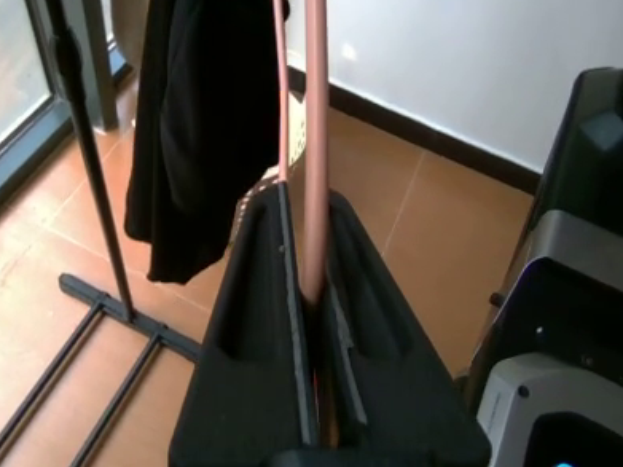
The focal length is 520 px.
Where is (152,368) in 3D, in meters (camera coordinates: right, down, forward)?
(-0.360, 0.304, 1.145)

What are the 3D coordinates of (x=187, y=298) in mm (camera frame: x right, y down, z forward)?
(-306, 158, 1248)

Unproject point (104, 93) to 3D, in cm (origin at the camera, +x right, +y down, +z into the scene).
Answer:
(-57.2, -38.8, 137.4)

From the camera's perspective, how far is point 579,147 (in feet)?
1.52

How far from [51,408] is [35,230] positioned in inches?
17.44

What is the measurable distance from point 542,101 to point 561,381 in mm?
1128

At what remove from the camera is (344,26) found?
1378 millimetres

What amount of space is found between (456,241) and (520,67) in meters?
0.45

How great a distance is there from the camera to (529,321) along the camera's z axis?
397 millimetres

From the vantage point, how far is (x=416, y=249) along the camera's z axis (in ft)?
4.53

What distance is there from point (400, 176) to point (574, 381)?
1159mm

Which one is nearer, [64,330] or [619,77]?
[619,77]

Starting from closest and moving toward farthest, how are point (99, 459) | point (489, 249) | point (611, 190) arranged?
point (611, 190)
point (99, 459)
point (489, 249)

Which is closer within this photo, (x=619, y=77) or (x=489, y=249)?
(x=619, y=77)

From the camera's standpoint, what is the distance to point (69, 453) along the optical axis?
3.385ft

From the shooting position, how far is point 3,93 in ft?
4.15

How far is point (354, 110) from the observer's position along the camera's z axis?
1547mm

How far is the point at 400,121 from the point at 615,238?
45.49 inches

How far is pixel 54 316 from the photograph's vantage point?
1.15 m

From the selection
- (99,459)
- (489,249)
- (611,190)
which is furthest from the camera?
(489,249)

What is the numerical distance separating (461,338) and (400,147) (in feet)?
1.85

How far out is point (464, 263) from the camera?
4.563 ft

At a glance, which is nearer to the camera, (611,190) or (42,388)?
(611,190)
